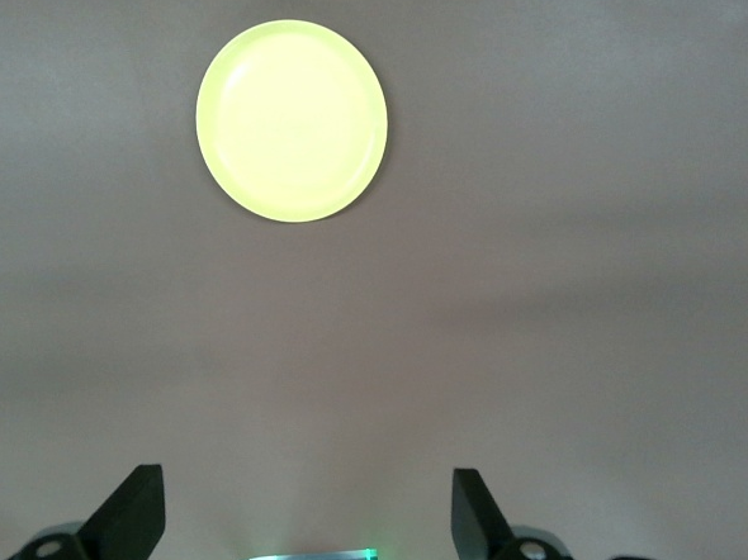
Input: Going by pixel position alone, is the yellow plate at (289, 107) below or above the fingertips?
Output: above
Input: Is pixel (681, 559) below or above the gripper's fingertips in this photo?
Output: below
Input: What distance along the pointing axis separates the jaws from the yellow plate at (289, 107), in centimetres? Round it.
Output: 34
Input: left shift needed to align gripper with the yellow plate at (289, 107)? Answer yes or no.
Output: yes
